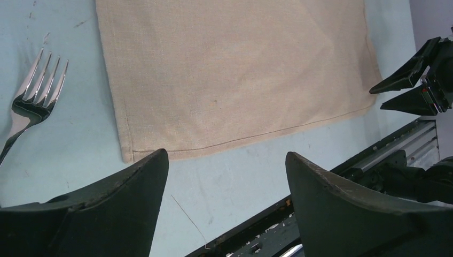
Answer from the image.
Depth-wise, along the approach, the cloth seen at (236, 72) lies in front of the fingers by 16.7 centimeters.
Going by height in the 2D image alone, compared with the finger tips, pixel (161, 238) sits lower.
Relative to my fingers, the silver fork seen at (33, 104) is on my left.
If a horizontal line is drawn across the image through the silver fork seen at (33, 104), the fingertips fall below it.
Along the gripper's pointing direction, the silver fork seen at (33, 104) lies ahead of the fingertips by 5.8 centimeters.
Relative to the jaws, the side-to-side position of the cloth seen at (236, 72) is 1.4 centimeters right.
